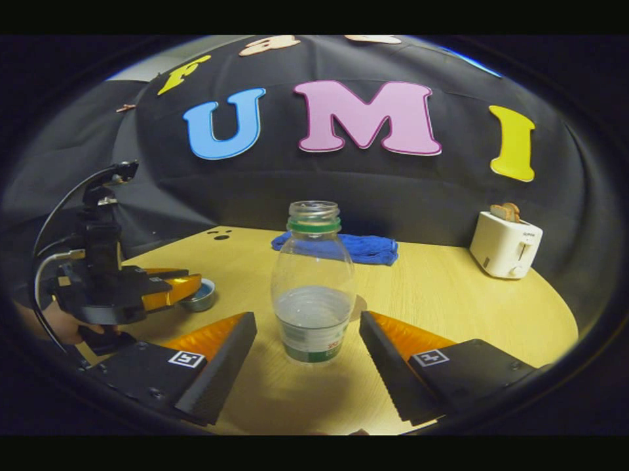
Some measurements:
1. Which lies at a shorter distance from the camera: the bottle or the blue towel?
bottle
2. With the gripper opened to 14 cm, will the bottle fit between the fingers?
yes
